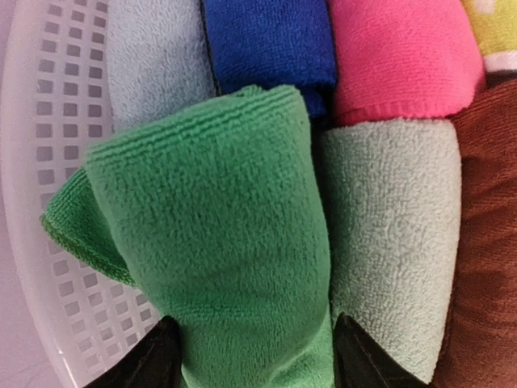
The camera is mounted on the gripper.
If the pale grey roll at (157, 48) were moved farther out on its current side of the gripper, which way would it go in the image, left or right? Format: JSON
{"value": "left"}
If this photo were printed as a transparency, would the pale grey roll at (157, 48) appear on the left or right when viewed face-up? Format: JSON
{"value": "left"}
